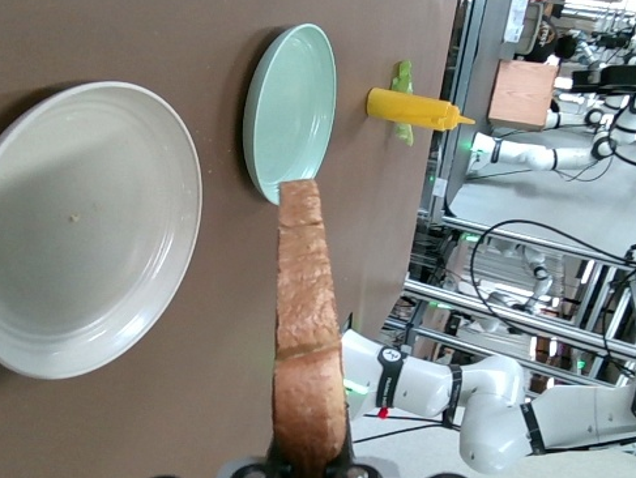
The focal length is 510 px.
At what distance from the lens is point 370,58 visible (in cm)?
81.6

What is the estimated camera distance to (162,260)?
425 millimetres

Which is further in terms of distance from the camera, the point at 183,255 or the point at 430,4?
the point at 430,4

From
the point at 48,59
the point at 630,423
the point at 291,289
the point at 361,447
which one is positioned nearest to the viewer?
the point at 291,289

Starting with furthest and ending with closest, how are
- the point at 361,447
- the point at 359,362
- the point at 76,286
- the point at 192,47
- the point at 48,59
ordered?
the point at 361,447, the point at 359,362, the point at 192,47, the point at 76,286, the point at 48,59

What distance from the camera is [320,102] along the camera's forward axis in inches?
25.01

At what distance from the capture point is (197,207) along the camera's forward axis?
431mm

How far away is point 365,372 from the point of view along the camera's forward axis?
1.035 meters

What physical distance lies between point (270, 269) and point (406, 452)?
28.47 inches

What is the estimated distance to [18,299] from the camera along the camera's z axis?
1.021 ft

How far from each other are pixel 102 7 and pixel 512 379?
0.964 m

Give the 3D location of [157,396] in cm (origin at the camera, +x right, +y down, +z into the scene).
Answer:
(-15.5, 15.3, 49.6)

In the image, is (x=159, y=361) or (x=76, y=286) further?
(x=159, y=361)

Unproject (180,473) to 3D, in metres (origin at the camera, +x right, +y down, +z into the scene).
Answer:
(-0.155, 0.265, 0.575)

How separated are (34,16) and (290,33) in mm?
260

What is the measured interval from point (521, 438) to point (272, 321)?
55.1 cm

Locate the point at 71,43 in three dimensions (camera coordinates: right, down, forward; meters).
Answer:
(-0.148, -0.117, 0.312)

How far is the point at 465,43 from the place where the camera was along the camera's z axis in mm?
1925

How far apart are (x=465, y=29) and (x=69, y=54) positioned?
6.108 ft

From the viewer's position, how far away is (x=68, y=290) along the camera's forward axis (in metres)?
0.348

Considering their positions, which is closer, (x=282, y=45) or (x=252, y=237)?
(x=282, y=45)

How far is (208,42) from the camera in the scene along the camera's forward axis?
431mm

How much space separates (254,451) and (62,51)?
64.5 cm
